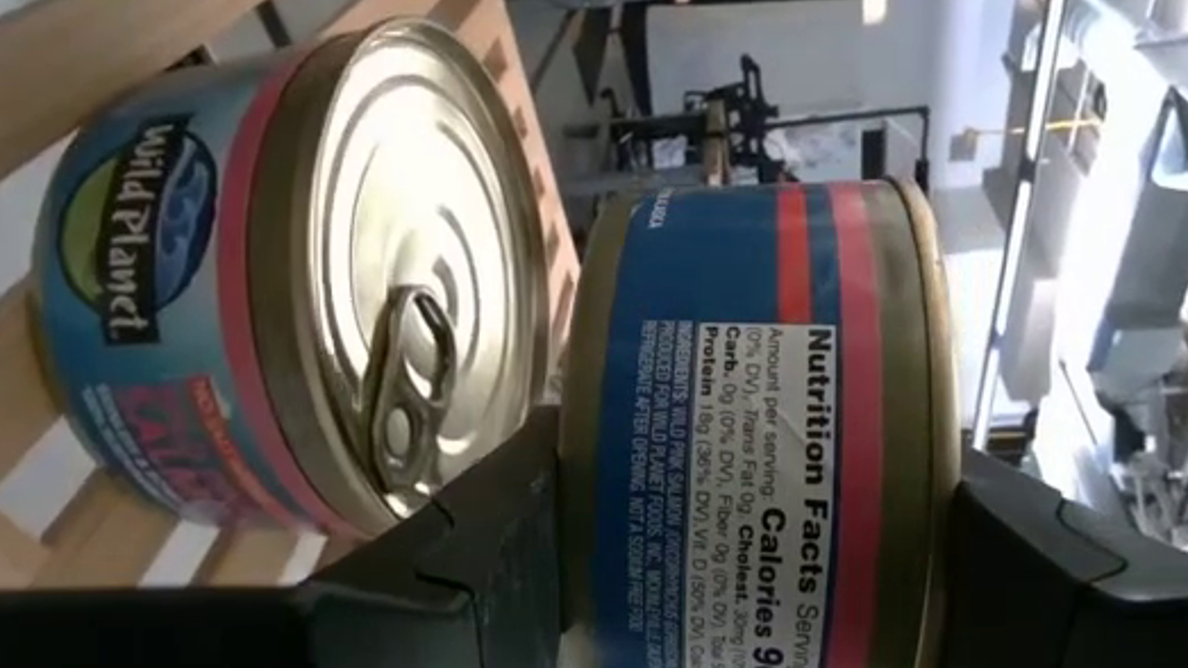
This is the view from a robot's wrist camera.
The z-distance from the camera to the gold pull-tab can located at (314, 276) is 3.6 inches.
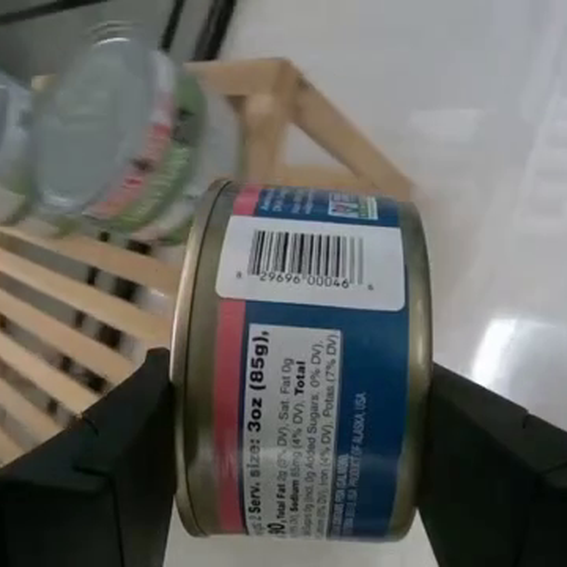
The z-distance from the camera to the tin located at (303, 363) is 3.3 inches.
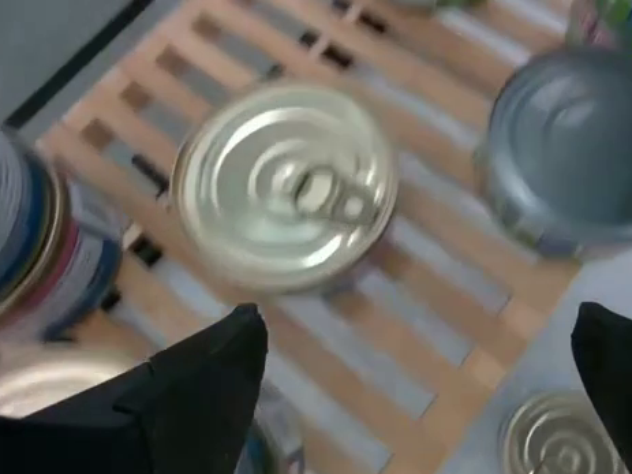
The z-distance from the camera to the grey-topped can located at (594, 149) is 6.4 inches.
